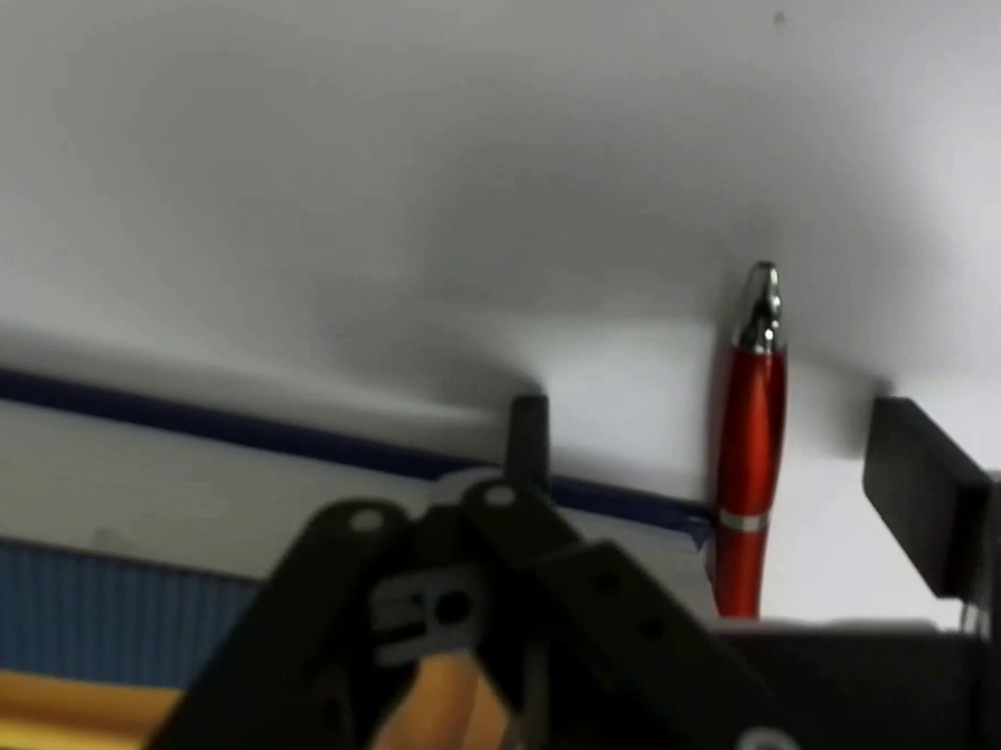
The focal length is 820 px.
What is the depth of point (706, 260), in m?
0.149
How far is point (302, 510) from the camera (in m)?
0.152
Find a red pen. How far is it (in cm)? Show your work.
Pixel: (752, 426)
Opposite edges: (720, 436), (782, 442)
Apparent span = √((782 − 720)² + (442 − 436)²) = 62 px
True span ≈ 1.2 cm
Distance from the camera = focal length × true span ÷ apparent span = 820 × 1.2 ÷ 62 = 15.9 cm
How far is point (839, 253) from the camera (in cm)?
14.9
